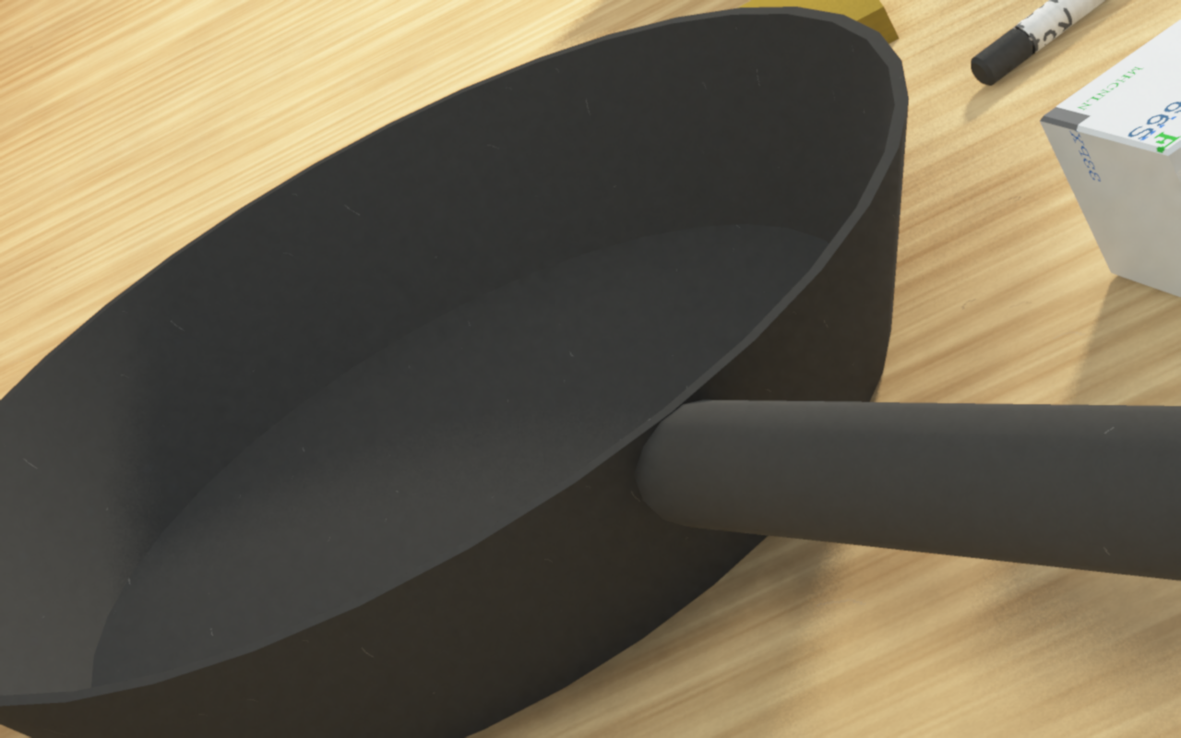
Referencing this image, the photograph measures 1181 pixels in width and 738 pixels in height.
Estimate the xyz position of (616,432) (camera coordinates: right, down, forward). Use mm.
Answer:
(5, 13, 584)

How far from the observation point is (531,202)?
680 mm

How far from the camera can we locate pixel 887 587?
1.608 feet

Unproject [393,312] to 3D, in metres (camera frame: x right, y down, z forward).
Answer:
(-0.048, -0.014, 0.687)

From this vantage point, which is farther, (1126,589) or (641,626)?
(641,626)

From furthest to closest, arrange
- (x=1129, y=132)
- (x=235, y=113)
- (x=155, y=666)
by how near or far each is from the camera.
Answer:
(x=235, y=113) > (x=155, y=666) > (x=1129, y=132)

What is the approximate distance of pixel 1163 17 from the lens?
640 millimetres

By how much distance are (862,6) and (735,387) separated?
0.241m

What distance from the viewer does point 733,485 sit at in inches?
17.71

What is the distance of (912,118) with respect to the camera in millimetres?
660

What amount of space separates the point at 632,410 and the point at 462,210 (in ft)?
0.375

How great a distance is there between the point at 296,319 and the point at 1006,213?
0.608 ft

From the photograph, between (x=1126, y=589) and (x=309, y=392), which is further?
(x=309, y=392)

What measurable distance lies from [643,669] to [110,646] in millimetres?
158

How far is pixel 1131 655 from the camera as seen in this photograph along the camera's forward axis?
43.9cm

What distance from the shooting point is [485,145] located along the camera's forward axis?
2.245ft

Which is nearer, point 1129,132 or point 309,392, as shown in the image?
point 1129,132

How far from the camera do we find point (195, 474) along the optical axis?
2.189 feet

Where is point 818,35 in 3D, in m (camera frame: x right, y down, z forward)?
(0.049, -0.072, 0.610)

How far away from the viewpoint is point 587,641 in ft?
1.667

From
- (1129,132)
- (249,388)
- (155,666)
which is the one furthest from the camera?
(249,388)

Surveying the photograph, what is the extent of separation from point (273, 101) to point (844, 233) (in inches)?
17.77

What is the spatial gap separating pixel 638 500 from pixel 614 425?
98 millimetres
